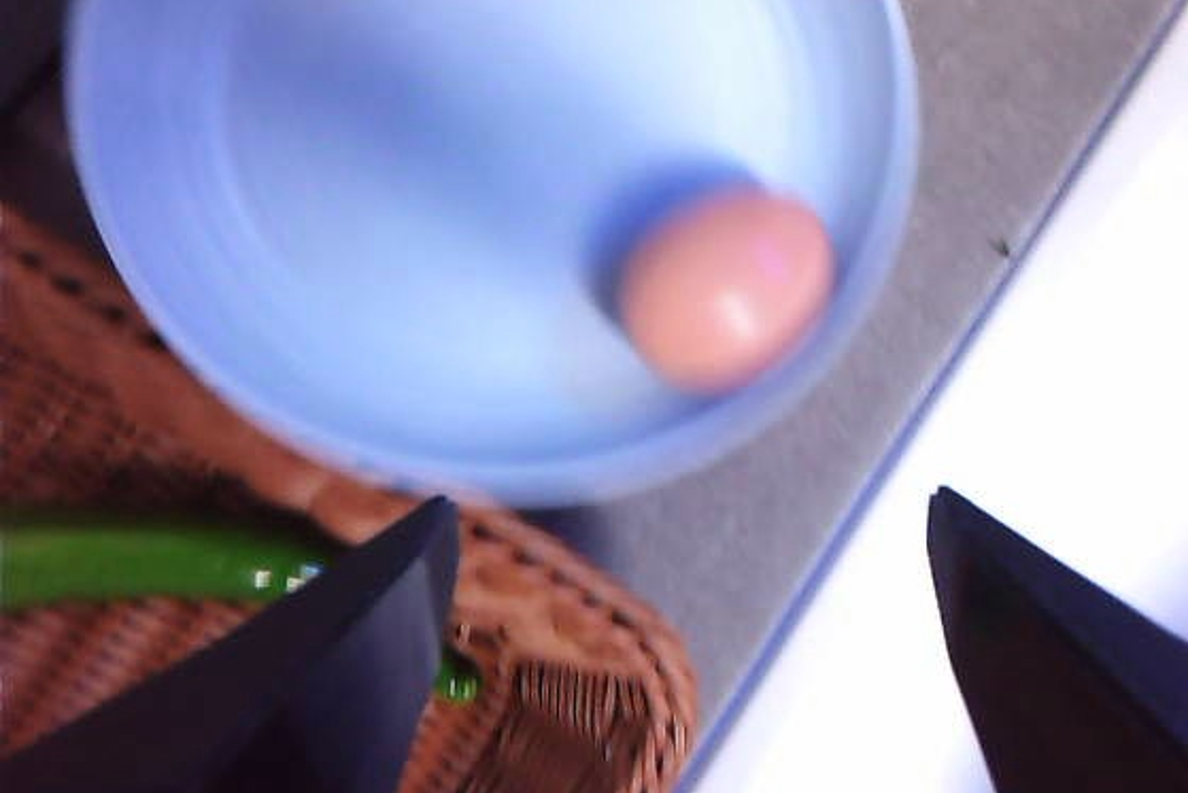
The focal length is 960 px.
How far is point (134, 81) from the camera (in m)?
0.20
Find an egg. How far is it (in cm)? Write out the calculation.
Location: (725, 288)
Edge pixels: (636, 352), (820, 218)
Span in the image = √((820 − 636)² + (352 − 218)²) = 228 px
Physical span ≈ 5.6 cm
Distance = focal length × physical span / span in the image = 960 × 5.6 / 228 = 23.6 cm
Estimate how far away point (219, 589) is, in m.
0.25
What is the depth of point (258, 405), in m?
0.20
